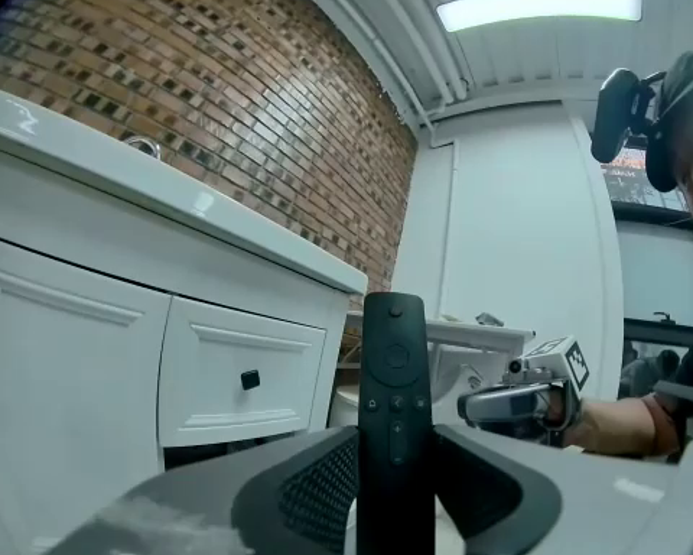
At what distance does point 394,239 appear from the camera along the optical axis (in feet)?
5.11

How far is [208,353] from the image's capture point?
0.30m

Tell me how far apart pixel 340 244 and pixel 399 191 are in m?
0.80

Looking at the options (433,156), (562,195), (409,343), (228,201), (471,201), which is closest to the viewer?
(409,343)

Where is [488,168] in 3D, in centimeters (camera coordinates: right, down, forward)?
(97.0, -82.3, 130.4)

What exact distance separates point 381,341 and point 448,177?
70.19 inches

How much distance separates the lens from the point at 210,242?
31.4 cm

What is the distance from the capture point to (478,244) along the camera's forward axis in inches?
46.03

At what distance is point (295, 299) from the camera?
1.381 ft

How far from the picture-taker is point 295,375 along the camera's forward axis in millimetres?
409

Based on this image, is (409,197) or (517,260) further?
(409,197)

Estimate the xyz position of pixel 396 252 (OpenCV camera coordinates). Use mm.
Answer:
(359, -190, 1570)

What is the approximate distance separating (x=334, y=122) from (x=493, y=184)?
1069mm

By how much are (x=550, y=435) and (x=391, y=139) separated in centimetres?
190.2

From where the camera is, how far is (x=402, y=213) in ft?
5.40

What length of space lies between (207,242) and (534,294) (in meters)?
1.29

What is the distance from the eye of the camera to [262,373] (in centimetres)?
35.8

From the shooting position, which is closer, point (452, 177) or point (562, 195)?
point (562, 195)

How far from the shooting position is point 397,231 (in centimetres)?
159.6

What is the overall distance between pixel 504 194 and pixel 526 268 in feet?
1.78

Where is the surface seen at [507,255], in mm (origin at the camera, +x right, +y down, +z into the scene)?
(890, -155, 1027)

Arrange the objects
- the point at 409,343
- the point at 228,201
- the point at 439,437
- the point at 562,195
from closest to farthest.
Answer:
the point at 439,437
the point at 409,343
the point at 228,201
the point at 562,195
